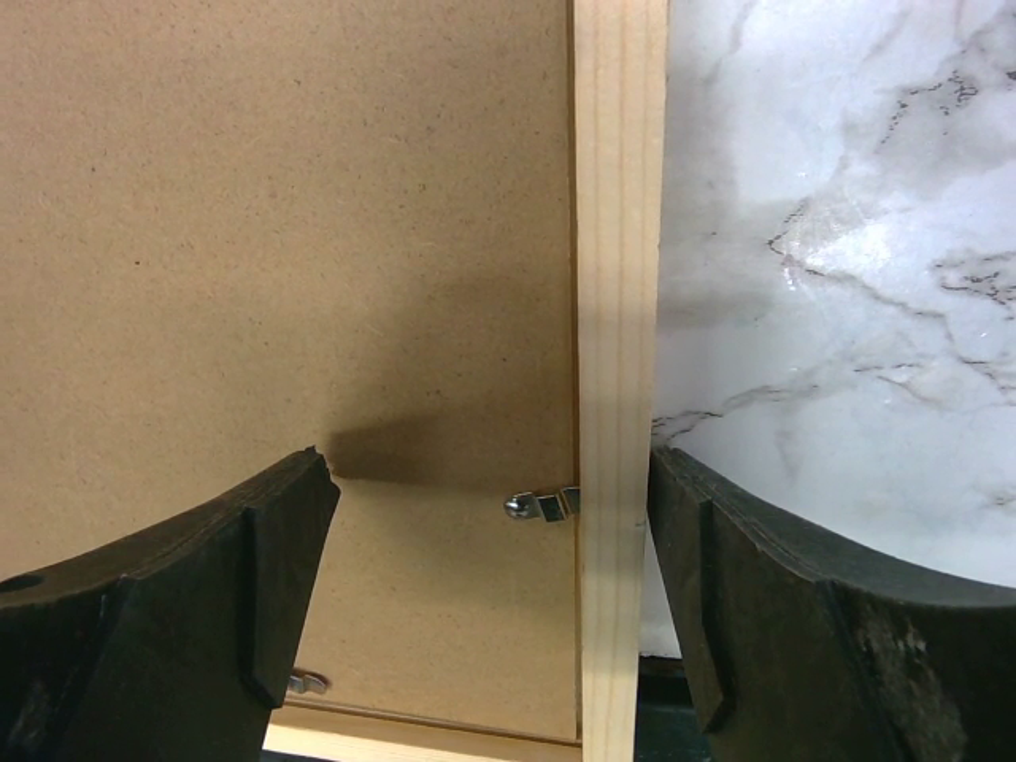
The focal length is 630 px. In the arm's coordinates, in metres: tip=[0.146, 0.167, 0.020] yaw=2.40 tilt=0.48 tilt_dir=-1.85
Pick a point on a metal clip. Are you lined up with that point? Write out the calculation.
Metal clip: at (562, 504)
Where the gripper would land: (488, 462)
Gap right in the image ~ 0.019 m
Gap up in the image ~ -0.009 m
Image right, in the arm's axes = (cos(yaw), sin(yaw)) = (cos(2.40), sin(2.40)) = (-0.737, 0.675)
Image up, in the arm's axes = (-sin(yaw), cos(yaw)) = (-0.675, -0.737)
Move = gap right * image right + gap up * image up = 0.019 * (-0.737, 0.675) + (-0.009) * (-0.675, -0.737) = (-0.008, 0.019) m
New position = tip + move = (0.146, 0.167) + (-0.008, 0.019) = (0.138, 0.186) m
Distance to move = sqrt((-0.008)**2 + 0.019**2) = 0.021 m
Lined up (within 0.02 m)? 0.021 >= 0.02, so no
